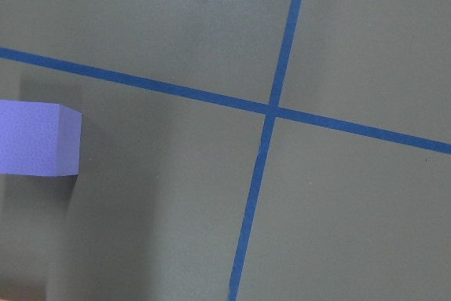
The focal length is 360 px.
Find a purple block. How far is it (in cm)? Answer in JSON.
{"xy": [32, 137], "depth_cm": 30.1}
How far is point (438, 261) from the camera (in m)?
0.375
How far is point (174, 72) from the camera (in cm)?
36.3
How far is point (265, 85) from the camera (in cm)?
36.6
